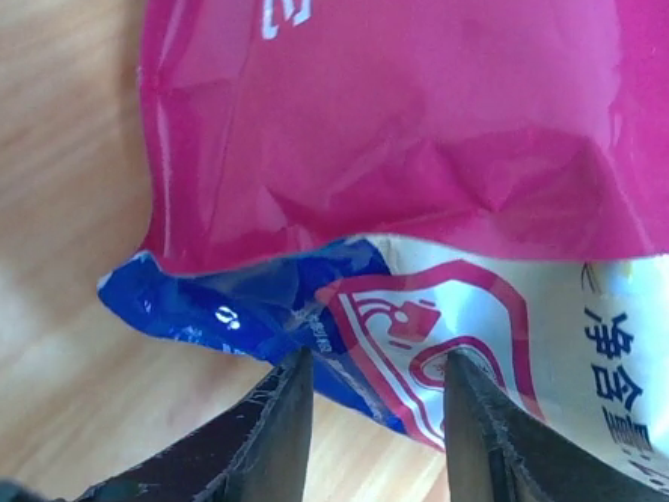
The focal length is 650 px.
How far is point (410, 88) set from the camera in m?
0.12

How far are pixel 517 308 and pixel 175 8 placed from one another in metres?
0.11

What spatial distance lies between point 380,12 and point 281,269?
53 mm

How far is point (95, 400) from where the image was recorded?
154 millimetres

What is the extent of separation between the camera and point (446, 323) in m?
0.13

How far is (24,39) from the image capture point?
5.95 inches

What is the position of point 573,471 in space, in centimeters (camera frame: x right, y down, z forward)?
(3.0, 2.8, 7.9)

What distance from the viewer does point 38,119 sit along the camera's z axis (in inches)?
5.97

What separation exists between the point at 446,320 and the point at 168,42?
99mm

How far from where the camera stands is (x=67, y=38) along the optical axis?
158mm

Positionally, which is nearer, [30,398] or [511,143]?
[511,143]

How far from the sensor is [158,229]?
0.16 meters

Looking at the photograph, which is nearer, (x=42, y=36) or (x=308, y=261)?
(x=308, y=261)

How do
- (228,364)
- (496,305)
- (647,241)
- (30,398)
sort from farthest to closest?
(228,364), (30,398), (496,305), (647,241)

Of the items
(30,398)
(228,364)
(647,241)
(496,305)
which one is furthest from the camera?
(228,364)

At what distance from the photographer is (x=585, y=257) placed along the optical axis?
103mm

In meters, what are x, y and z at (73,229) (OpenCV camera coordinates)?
(-0.060, -0.005, 0.155)

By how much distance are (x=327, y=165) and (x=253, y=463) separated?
0.06 m

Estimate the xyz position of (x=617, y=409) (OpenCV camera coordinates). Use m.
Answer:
(0.052, 0.029, 0.114)

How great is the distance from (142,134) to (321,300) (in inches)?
2.64

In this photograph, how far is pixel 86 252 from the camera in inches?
6.16

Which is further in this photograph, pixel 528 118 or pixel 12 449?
pixel 12 449
